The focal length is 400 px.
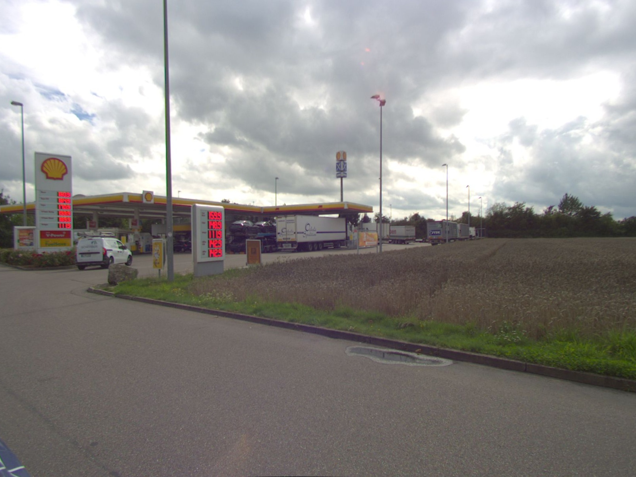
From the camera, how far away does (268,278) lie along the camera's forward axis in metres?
12.2

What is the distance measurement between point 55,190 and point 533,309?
1100 inches

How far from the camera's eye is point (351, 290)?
32.1 ft

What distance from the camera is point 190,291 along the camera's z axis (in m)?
11.1

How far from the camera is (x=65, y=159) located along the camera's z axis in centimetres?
2546

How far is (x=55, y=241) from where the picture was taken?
2501cm

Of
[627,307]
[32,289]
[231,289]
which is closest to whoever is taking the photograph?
[627,307]

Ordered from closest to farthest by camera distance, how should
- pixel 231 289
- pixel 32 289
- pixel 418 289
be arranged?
pixel 418 289 → pixel 231 289 → pixel 32 289

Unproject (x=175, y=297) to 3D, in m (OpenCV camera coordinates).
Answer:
(-3.58, 1.44, 9.78)

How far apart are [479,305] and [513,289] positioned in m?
1.02

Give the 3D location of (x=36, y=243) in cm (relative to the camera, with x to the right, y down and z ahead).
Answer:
(-2163, 39, 2945)

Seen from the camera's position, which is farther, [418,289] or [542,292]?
[418,289]

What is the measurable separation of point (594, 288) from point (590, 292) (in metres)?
1.00

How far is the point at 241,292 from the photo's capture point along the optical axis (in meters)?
10.3

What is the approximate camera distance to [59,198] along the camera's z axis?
25.2m

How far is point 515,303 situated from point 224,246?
10.8 meters

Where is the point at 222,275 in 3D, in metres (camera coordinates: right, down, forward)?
(-3.01, 1.12, 12.34)

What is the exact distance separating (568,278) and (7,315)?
11588 millimetres

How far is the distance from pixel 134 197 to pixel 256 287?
99.8 feet

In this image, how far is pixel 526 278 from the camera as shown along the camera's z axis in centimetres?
916

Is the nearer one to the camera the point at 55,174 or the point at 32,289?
the point at 32,289

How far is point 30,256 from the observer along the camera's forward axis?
83.3 ft

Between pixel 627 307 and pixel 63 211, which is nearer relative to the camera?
pixel 627 307
